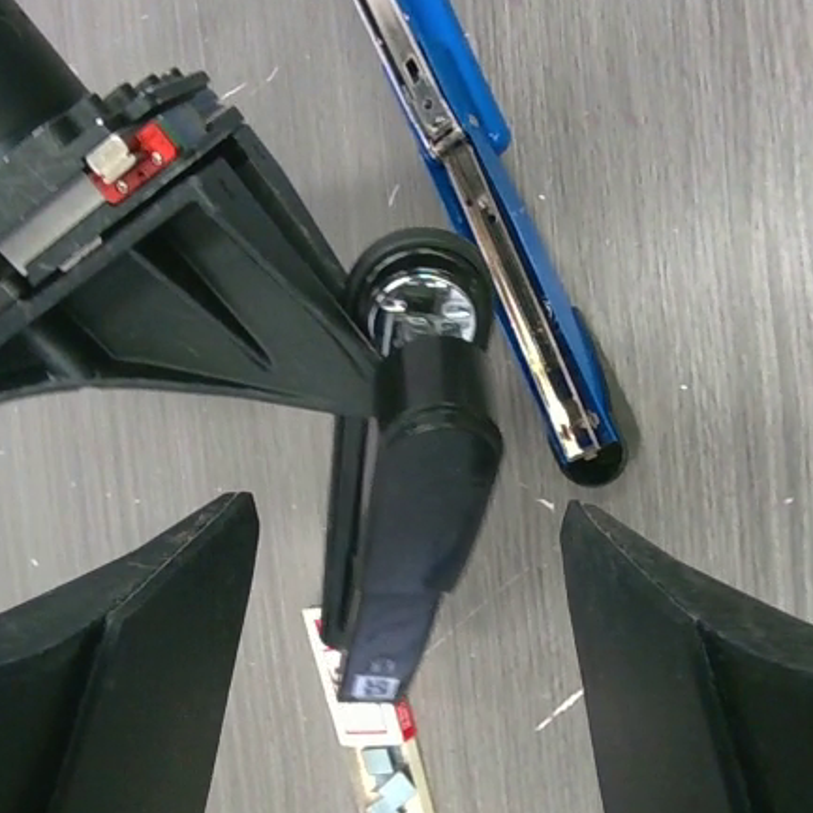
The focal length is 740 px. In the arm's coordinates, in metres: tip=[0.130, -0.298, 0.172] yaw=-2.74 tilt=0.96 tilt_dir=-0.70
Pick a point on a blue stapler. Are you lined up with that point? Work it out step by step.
Blue stapler: pixel (460, 128)
Going straight down, the gripper lands at: (426, 505)
Offset right in the image ≈ -0.057 m, ignoring height (the point only appears right of the landing spot because of the viewpoint)
Offset up in the image ≈ 0.122 m
Image right, in the arm's axes = (cos(yaw), sin(yaw)) = (cos(-2.74), sin(-2.74)) = (-0.920, -0.391)
Image up, in the arm's axes = (-sin(yaw), cos(yaw)) = (0.391, -0.920)
Move = offset right × image right + offset up × image up = -0.057 × (-0.920, -0.391) + 0.122 × (0.391, -0.920) = (0.100, -0.090) m
Goal = tip + move = (0.130, -0.298) + (0.100, -0.090) = (0.230, -0.388) m
Distance to move = √(0.100² + (-0.090)²) = 0.135 m
Lined up (within 0.02 m)? 0.135 ≥ 0.02, so no
